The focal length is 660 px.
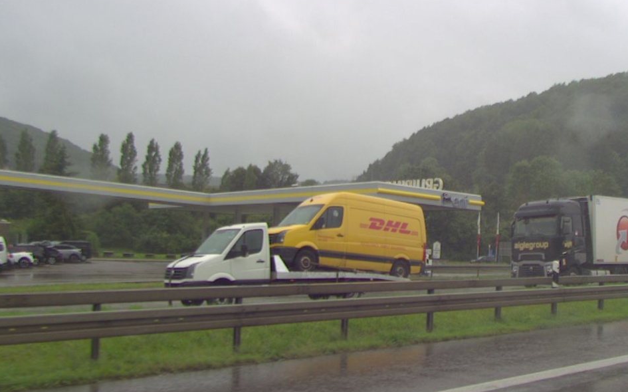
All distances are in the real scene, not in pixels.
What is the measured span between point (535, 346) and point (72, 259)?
190 ft

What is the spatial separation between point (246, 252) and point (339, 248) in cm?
338

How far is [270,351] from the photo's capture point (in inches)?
357

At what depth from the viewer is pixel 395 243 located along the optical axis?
68.3ft

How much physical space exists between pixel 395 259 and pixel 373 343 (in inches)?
424

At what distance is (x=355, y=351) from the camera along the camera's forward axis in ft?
31.3

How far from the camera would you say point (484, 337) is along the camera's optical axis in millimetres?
11181

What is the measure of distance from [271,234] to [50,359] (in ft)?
31.5

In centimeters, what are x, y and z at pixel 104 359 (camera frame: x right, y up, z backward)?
(-303, -228, -969)

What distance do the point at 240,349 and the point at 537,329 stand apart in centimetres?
615

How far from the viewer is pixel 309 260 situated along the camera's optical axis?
62.2 ft

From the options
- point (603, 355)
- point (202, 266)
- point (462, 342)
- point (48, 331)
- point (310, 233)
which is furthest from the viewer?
point (310, 233)

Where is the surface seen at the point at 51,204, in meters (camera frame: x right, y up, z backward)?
(-28.03, -0.98, -73.12)

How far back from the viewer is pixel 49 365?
7863 mm

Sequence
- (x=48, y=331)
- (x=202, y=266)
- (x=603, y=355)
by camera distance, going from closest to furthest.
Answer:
1. (x=48, y=331)
2. (x=603, y=355)
3. (x=202, y=266)

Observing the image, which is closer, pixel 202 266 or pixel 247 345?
pixel 247 345

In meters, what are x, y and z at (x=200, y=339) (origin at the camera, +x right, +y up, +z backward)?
(-1.89, -2.31, -11.07)

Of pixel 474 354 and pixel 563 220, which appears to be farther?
pixel 563 220

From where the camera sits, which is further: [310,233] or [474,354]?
[310,233]

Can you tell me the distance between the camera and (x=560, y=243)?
26303 millimetres

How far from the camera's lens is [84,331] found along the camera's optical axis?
7.85 metres

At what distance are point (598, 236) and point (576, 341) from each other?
63.1 ft

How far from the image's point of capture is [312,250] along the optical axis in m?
19.4
